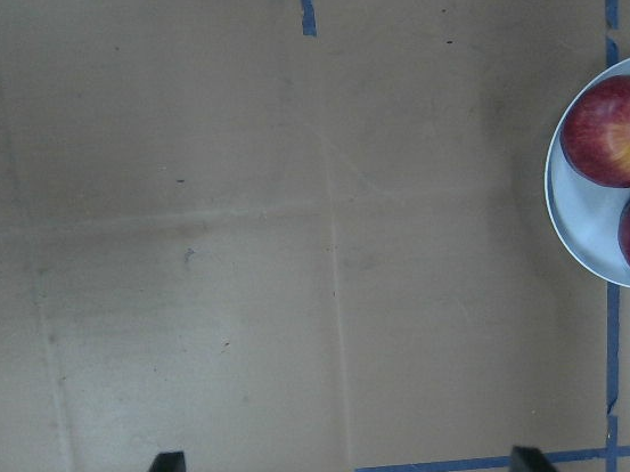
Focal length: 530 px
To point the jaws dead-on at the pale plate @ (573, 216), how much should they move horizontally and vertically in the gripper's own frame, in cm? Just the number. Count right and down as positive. 20.6, -7.2
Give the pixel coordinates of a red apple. (621, 130)
